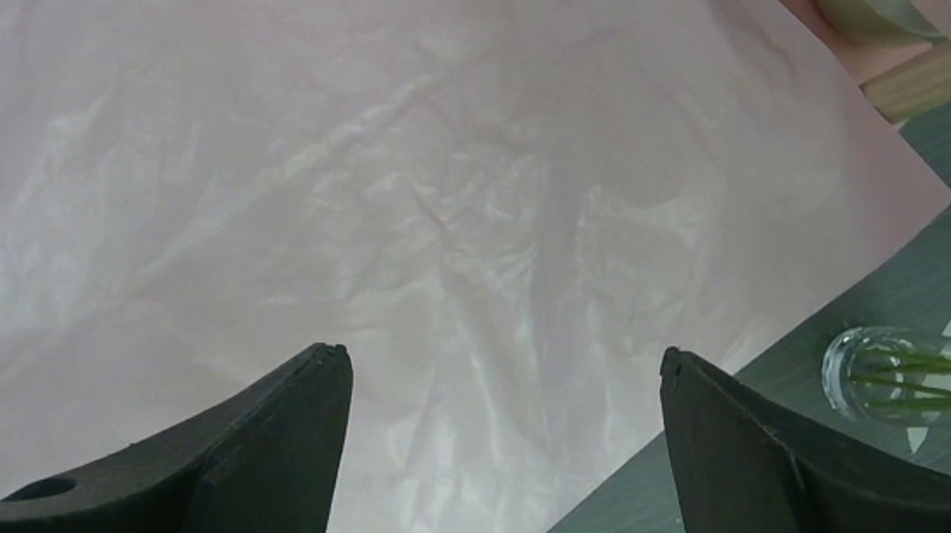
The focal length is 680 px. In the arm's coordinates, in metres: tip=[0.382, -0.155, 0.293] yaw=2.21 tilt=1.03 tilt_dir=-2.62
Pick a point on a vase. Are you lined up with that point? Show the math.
Vase: pixel (889, 376)
Where the gripper would land if lowered vertically: (429, 369)
Offset right in the picture ≈ 0.307 m
Offset up in the picture ≈ -0.008 m
Picture right, in the arm's axes = (cos(yaw), sin(yaw)) = (cos(2.21), sin(2.21)) = (-0.597, 0.803)
Picture up, in the arm's axes = (-sin(yaw), cos(yaw)) = (-0.803, -0.597)
Move = offset right × picture right + offset up × picture up = 0.307 × (-0.597, 0.803) + (-0.008) × (-0.803, -0.597) = (-0.177, 0.251) m
Goal = tip + move = (0.382, -0.155) + (-0.177, 0.251) = (0.205, 0.096) m
Length of the move = √((-0.177)² + 0.251²) = 0.307 m
Lined up (within 0.02 m)? 0.307 ≥ 0.02, so no
